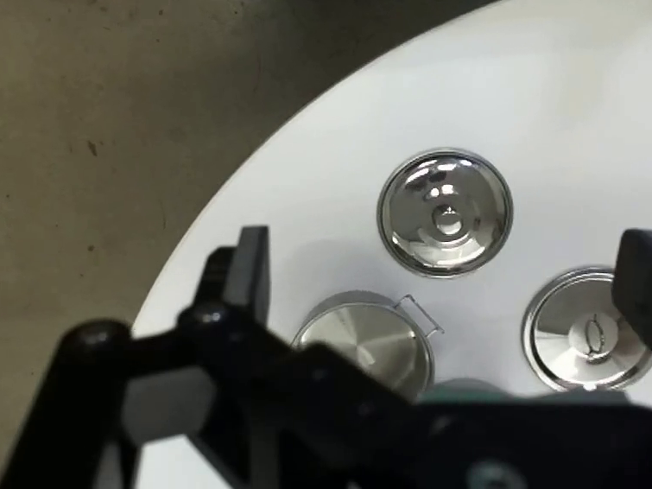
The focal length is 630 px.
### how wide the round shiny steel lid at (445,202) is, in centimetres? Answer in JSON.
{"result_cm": 9.5}

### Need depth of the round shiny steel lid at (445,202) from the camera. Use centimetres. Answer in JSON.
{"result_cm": 45.0}

